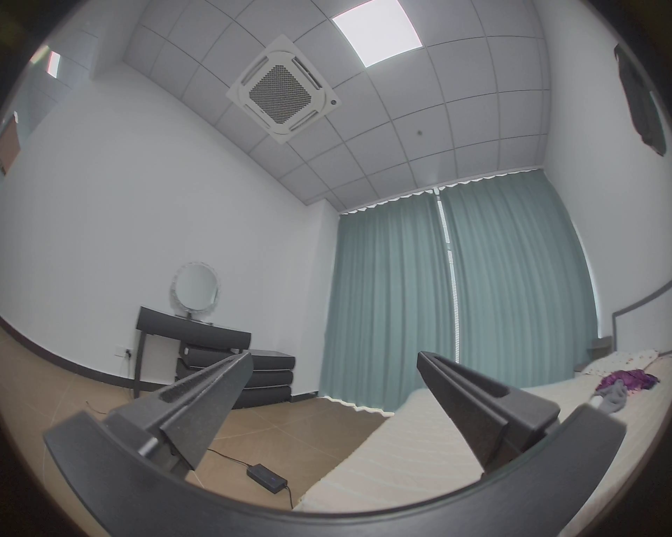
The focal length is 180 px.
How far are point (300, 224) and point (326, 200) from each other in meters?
0.573

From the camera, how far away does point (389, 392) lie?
1702 mm

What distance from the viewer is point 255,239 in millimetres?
2152

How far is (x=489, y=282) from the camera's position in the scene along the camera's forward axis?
1.543 metres

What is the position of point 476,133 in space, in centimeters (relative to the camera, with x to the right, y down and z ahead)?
(159.4, -152.9, 141.5)

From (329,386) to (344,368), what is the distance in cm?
33.9

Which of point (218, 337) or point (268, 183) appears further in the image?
point (268, 183)

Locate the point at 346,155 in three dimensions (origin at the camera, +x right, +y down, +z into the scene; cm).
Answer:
(14.1, -141.2, 204.8)

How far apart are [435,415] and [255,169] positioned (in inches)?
122.97

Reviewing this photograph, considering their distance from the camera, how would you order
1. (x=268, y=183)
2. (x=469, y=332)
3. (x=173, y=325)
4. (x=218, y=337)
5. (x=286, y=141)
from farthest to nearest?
(x=268, y=183) > (x=286, y=141) > (x=469, y=332) > (x=218, y=337) > (x=173, y=325)

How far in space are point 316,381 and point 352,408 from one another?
584 mm

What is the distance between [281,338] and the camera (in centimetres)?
217.9

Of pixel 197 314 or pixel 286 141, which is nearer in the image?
pixel 197 314

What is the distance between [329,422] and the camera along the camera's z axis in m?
1.406

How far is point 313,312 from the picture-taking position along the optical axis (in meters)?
2.308

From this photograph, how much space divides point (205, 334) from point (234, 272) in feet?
2.583

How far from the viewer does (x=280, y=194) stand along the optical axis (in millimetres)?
2565

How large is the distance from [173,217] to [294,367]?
6.852 ft

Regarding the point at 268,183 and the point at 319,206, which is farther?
the point at 319,206

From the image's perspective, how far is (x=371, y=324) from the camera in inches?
84.02

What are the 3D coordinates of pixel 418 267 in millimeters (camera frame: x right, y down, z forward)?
(1000, -7, 2064)

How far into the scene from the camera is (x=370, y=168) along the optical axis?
7.213ft

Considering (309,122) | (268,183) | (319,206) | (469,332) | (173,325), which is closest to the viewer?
(173,325)
